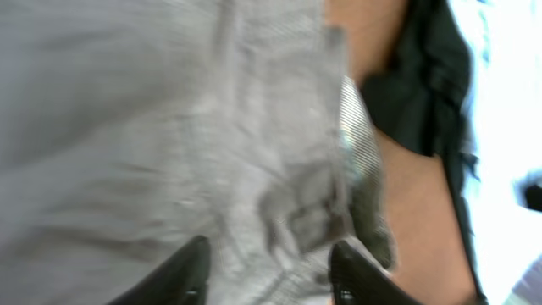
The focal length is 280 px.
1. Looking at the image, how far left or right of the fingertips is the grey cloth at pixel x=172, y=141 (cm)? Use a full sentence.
The off-center distance of the grey cloth at pixel x=172, y=141 from the gripper centerline is 7.5 cm to the left.
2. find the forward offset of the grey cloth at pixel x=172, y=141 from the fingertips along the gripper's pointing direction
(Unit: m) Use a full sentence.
Along where the gripper points, the separation between its tips and the grey cloth at pixel x=172, y=141 is 0.119 m.
